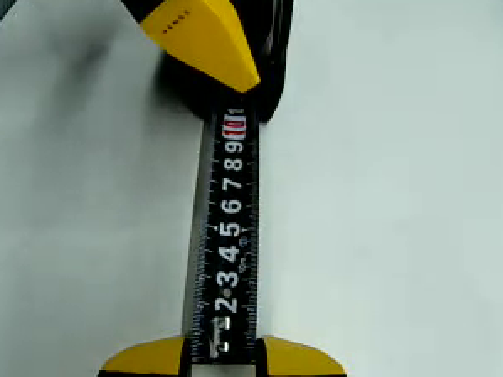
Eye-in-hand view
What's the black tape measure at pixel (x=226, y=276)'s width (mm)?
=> About 21 mm
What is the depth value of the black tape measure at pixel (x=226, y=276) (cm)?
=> About 11.8 cm
